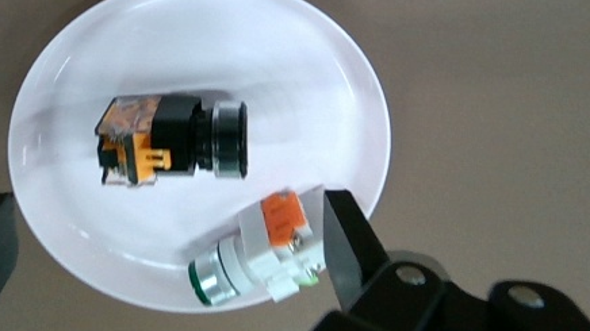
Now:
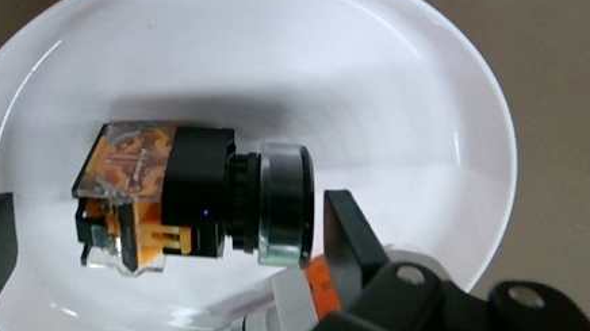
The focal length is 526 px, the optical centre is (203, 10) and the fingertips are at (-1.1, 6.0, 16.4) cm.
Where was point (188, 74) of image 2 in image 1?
[168, 61]
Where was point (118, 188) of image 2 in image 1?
[123, 128]
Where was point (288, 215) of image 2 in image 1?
[230, 142]
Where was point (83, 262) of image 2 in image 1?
[103, 182]
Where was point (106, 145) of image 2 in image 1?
[116, 108]
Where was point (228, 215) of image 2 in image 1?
[192, 142]
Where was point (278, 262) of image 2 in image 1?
[227, 175]
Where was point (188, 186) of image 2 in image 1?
[167, 124]
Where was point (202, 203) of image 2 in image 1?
[176, 134]
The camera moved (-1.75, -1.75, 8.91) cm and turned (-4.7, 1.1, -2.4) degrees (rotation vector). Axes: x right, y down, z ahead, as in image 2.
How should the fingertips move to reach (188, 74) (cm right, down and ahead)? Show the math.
Match in image 1: (168, 61)
Lens distortion: small
With the camera's turn undone = (168, 61) rotated by (4.7, -1.1, 2.4) degrees = (157, 16)
Parallax in y = 16 - 74 = -58 px
Pixels from centre = 16 - 10 = 6 px
Depth = (focal length * move down - pixels from centre * move ahead) / parallax = (526 * (-1.75) - 6 * 8.91) / (-58) = (-920.5 - 53.46) / (-58) = -973.96 / (-58) = 16.8 cm
Right of the camera = (x - centre x) * depth / focal length = (188 - 203) * 16.8 / 526 = -0.5 cm
Down from the camera = (y - centre y) * depth / focal length = (74 - 10) * 16.8 / 526 = 2.0 cm
Offset = (right, down, depth) - fingertips = (-0.5, 2.0, 16.8) - (-1.1, 6.0, 16.4) = (0.6, -4.0, 0.4) cm
Between the fingers? no
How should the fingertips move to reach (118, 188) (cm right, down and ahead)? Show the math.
Match in image 1: (123, 128)
Lens distortion: small
With the camera's turn undone = (123, 128) rotated by (4.7, -1.1, 2.4) degrees = (110, 80)
Parallax in y = 80 - 188 = -108 px
Pixels from centre = 80 - 10 = 70 px
Depth = (focal length * move down - pixels from centre * move ahead) / parallax = (526 * (-1.75) - 70 * 8.91) / (-108) = (-920.5 - 623.7) / (-108) = -1544.2 / (-108) = 14.3 cm
Right of the camera = (x - centre x) * depth / focal length = (118 - 203) * 14.3 / 526 = -2.3 cm
Down from the camera = (y - centre y) * depth / focal length = (188 - 10) * 14.3 / 526 = 4.8 cm
Offset = (right, down, depth) - fingertips = (-2.3, 4.8, 14.3) - (-1.1, 6.0, 16.4) = (-1.2, -1.2, -2.1) cm
Between the fingers? maybe
